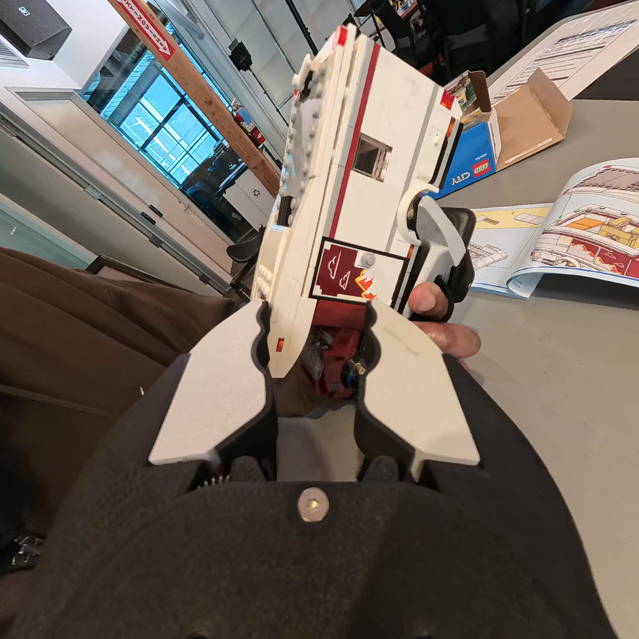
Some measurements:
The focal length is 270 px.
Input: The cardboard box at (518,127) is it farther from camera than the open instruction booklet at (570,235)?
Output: Yes.
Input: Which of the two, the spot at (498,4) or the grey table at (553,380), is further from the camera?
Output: Of the spot at (498,4) and the grey table at (553,380), the one with the larger depth is the spot at (498,4).
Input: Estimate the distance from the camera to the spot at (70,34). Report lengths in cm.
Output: From the viewpoint of this photo, the spot at (70,34) is 285.8 cm away.
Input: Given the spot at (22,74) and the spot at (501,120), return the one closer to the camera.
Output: Depth-wise, of the spot at (22,74) and the spot at (501,120), the nearer is the spot at (501,120).
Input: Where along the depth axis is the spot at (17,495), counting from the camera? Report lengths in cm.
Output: The range from the camera to the spot at (17,495) is 18.3 cm.
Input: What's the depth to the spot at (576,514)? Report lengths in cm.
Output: Along the camera's viewing axis, the spot at (576,514) is 16.7 cm out.
